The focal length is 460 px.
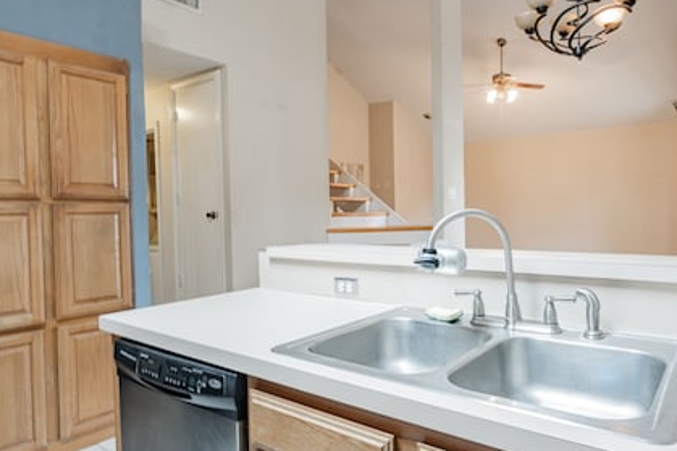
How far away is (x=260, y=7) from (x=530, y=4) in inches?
82.4

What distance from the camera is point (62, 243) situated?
2425 mm

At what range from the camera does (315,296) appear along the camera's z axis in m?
1.80

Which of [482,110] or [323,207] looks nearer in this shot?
[323,207]

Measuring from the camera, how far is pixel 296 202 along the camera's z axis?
410 cm

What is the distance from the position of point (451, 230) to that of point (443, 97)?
1.22 m

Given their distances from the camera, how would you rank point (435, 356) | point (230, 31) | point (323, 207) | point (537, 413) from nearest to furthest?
1. point (537, 413)
2. point (435, 356)
3. point (230, 31)
4. point (323, 207)

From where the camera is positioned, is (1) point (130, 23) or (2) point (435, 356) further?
(1) point (130, 23)

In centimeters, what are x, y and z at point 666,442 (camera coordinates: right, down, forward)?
(46, 30, 58)

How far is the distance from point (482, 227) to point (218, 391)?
7.34 metres

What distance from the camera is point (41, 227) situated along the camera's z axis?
235cm

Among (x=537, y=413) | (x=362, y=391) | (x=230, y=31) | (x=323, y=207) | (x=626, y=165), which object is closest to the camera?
(x=537, y=413)

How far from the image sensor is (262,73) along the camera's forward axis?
3.81m

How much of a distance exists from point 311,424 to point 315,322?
1.52ft

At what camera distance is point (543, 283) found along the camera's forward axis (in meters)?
1.22

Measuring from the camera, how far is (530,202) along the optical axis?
7.55m

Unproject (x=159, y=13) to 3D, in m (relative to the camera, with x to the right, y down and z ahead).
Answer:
(-1.12, -1.36, 3.15)

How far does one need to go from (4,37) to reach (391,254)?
1.99 metres

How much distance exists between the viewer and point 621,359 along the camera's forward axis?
1.00m

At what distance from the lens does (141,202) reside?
2736mm

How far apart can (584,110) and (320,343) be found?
6.63 meters

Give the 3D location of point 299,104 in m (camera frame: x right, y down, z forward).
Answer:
(-0.31, -1.06, 4.10)

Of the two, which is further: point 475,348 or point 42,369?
point 42,369
